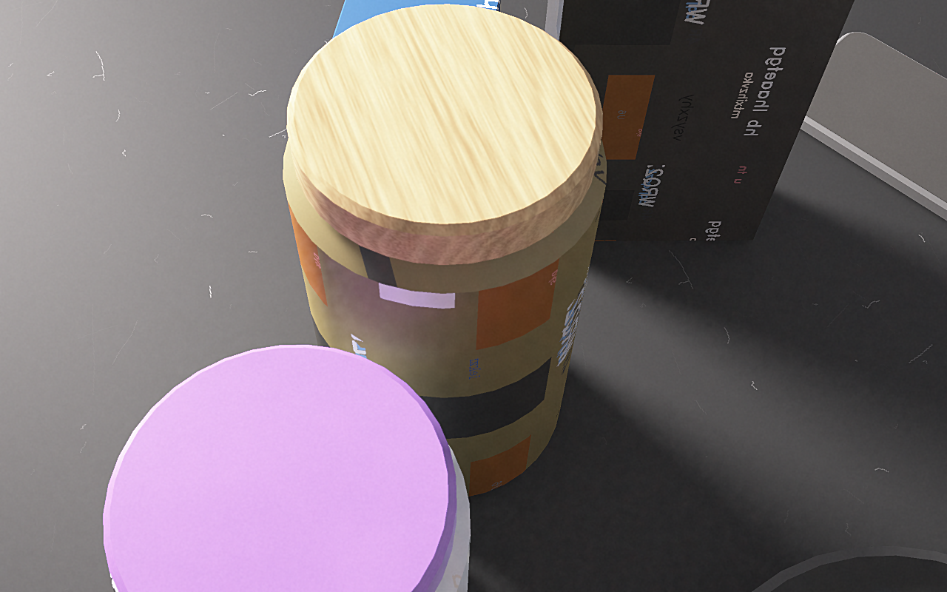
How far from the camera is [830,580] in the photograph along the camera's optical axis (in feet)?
0.997

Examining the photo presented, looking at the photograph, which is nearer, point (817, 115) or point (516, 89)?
point (516, 89)

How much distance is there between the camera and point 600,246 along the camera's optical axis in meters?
0.410

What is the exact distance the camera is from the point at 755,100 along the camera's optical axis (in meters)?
0.345

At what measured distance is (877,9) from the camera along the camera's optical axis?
19.51 inches

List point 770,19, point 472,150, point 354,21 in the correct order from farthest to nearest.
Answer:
point 354,21, point 770,19, point 472,150

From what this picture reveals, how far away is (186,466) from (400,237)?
0.073m

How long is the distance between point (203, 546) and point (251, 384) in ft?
0.135

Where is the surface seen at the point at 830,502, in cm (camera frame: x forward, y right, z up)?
(35.0, 12.5, -7.2)

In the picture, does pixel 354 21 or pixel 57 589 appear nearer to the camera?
pixel 57 589

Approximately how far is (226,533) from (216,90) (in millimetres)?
281

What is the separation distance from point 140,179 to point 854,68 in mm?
324

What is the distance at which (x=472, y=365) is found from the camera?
10.49 inches

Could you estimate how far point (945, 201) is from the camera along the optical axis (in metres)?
0.417

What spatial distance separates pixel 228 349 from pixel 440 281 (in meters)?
0.168

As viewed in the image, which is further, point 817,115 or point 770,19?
point 817,115

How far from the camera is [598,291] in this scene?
1.305ft

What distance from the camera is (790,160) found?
0.439 metres

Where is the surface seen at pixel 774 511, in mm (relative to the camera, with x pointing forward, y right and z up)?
(348, 105, -75)

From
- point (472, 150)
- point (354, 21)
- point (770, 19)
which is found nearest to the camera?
point (472, 150)

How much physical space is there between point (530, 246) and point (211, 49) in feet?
0.943

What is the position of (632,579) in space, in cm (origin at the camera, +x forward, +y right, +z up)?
(33.3, 5.3, -9.5)

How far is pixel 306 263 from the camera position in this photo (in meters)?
0.261
